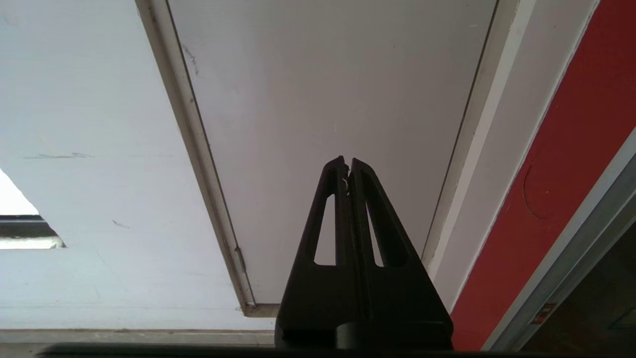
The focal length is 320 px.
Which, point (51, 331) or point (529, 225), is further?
point (51, 331)

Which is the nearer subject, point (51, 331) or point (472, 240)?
point (472, 240)

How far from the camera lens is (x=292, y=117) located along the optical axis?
61.3 cm

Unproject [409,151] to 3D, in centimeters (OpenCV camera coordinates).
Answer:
(18.7, -6.1, 66.0)

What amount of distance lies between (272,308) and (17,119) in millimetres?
810

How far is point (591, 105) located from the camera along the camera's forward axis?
46.0 centimetres

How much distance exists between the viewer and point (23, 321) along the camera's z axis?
1.123 m

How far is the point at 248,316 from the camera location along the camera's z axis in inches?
41.59

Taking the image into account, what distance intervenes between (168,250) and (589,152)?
0.890m

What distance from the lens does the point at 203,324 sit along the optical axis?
1104mm

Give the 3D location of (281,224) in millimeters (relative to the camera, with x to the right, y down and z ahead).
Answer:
(-88, 105, 805)

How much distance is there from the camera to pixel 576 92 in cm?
48.3

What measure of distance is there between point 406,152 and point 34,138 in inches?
28.63

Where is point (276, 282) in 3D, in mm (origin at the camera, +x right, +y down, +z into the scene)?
(-124, 299, 971)

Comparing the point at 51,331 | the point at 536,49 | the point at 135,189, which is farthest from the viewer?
the point at 51,331

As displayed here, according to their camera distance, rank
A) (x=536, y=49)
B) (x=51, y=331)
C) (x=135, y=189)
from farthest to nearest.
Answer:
1. (x=51, y=331)
2. (x=135, y=189)
3. (x=536, y=49)

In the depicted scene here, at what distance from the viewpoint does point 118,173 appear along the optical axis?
2.210ft

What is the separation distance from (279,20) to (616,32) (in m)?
0.459

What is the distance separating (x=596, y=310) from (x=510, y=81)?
504mm

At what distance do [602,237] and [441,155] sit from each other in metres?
0.288

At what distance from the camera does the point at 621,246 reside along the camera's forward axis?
1.665ft

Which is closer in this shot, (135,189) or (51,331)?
(135,189)

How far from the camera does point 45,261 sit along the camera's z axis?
2.916ft
